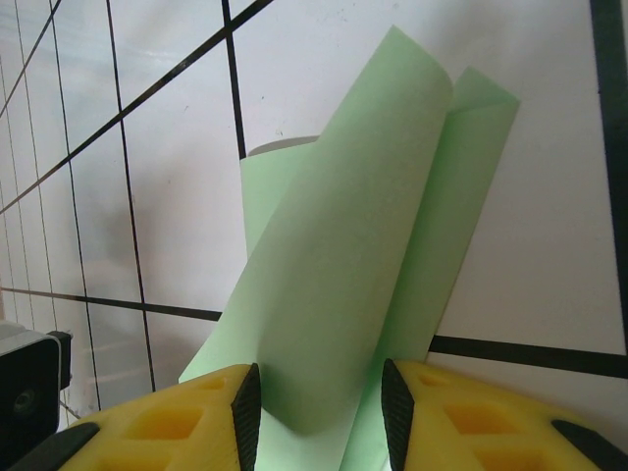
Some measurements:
Relative to where the jaws point in the wrist view, the green paper at (481, 118) is 6 cm up.
Compared with the jaws, the green paper at (481, 118) is off to the right.
Looking through the camera, the green paper at (481, 118) is about 8 cm away.
